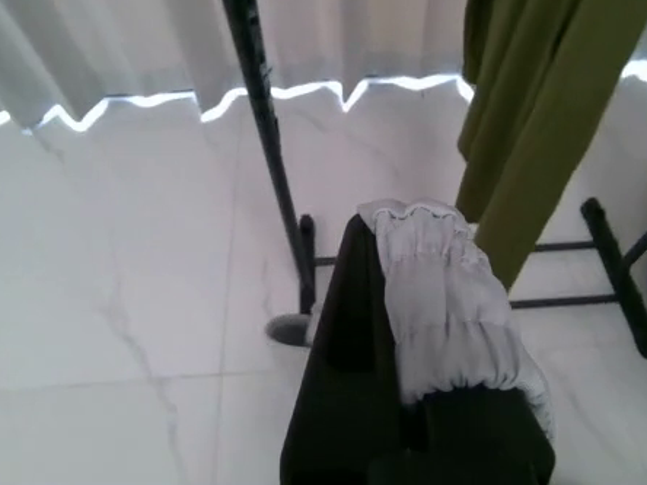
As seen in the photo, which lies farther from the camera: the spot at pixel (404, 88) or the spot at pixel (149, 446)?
The spot at pixel (404, 88) is more distant.
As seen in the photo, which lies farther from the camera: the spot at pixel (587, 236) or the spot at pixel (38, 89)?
The spot at pixel (38, 89) is more distant.
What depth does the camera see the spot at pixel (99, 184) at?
1.26 metres or so.
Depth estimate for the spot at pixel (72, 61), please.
That's 1.26 metres.
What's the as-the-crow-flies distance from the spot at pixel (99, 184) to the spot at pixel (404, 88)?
About 0.89 metres, straight-line.
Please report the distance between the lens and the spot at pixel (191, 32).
Roughly 1.18 metres.
